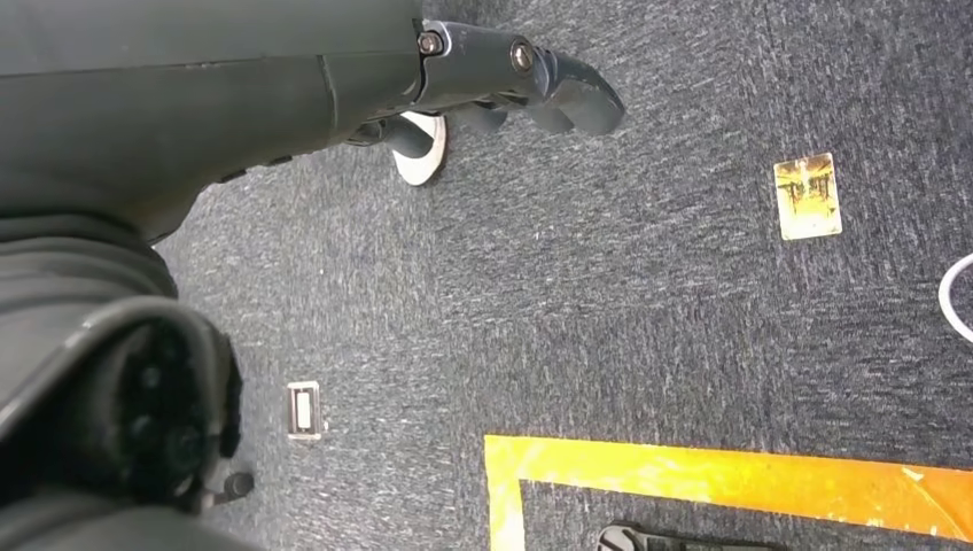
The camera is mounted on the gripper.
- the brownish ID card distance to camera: 0.524 meters.
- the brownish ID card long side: 0.086 meters.
